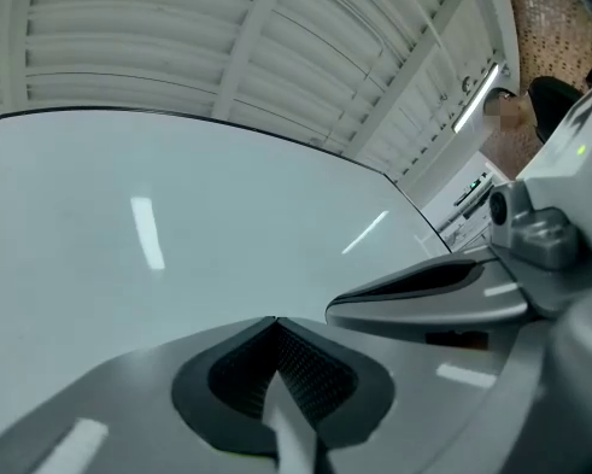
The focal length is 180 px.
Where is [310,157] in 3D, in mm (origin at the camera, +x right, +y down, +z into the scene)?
(35, -179, 393)

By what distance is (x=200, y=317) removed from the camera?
0.350ft

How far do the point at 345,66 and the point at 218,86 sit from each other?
1074 mm

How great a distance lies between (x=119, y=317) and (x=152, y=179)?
0.143 meters

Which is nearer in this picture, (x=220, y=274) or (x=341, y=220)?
(x=220, y=274)

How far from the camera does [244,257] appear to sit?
0.153 metres

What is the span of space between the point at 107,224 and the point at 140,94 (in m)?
1.511

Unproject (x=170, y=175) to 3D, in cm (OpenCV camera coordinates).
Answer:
(-13.8, -6.8, 16.8)

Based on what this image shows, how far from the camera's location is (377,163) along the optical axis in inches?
94.57

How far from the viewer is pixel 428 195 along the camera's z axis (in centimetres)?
309.7

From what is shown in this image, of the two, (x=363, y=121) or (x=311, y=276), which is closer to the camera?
(x=311, y=276)

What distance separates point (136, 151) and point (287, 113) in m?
1.573

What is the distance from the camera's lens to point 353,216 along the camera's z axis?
30.1 cm

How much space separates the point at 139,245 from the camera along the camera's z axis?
110mm

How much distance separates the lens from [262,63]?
0.988 metres

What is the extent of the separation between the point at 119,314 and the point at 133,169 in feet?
0.515

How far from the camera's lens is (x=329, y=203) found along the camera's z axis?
0.948ft

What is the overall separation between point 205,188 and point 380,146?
2567mm

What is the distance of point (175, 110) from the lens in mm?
1005

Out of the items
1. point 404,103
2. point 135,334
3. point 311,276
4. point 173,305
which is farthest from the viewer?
point 404,103

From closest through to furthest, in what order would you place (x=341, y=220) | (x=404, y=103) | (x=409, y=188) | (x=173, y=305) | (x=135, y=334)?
1. (x=135, y=334)
2. (x=173, y=305)
3. (x=341, y=220)
4. (x=404, y=103)
5. (x=409, y=188)

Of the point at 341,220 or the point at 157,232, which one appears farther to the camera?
the point at 341,220

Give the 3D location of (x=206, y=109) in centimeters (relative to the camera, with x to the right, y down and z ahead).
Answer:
(-66.0, -98.4, 110.6)
